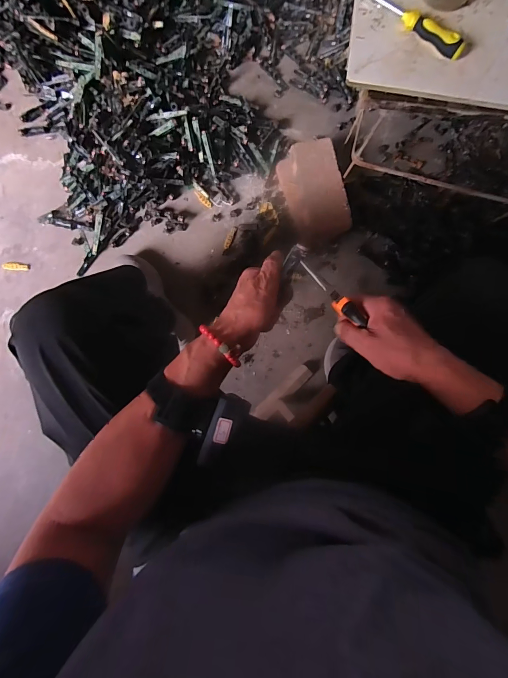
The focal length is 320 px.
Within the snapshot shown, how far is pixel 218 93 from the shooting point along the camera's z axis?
755 millimetres

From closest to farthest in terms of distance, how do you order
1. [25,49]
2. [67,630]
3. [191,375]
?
1. [67,630]
2. [191,375]
3. [25,49]

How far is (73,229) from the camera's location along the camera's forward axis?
2.492ft

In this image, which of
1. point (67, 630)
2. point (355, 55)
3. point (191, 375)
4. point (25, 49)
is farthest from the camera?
point (25, 49)

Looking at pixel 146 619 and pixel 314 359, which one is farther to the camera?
pixel 314 359

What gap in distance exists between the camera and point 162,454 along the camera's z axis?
0.31m

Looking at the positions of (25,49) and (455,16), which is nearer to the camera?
(455,16)

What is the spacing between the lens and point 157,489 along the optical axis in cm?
32.1

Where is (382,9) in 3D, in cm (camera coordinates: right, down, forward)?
(16.1, -41.1, 35.4)

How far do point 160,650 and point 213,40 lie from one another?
1087 mm

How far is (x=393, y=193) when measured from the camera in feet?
2.57

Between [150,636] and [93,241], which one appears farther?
[93,241]

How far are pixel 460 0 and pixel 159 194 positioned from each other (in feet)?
2.08

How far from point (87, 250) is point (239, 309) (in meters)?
0.61

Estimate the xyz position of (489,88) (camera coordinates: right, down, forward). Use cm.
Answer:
(29.5, -31.4, 36.2)

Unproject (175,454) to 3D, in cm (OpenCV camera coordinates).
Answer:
(-7.4, 10.7, 32.3)

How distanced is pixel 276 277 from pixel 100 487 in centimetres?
24.7

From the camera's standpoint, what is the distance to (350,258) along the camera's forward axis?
789mm

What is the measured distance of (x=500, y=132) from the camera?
2.465ft

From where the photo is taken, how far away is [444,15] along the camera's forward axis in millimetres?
358

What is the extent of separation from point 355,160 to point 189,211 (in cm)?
40.9

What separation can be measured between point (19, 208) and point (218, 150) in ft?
1.63

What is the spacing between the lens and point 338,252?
0.79 meters
